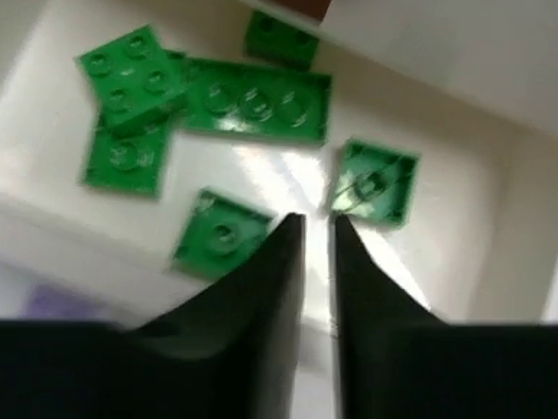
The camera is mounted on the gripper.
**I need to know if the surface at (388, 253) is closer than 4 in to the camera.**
no

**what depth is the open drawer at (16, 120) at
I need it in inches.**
10.0

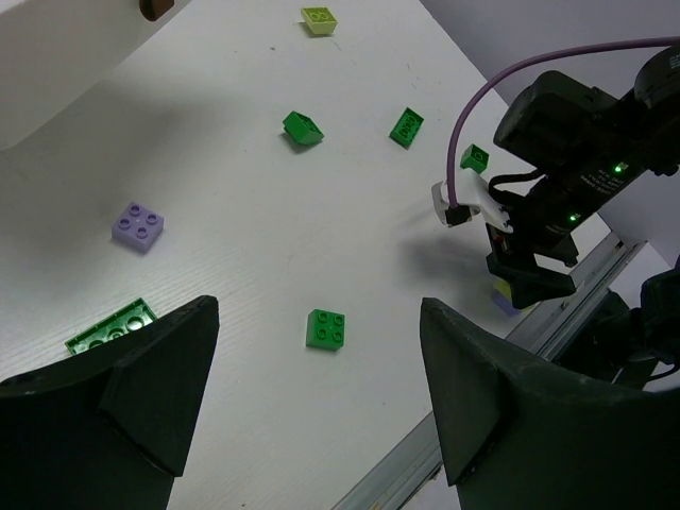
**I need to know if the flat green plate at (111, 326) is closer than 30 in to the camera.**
yes

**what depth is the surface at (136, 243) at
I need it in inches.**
14.3

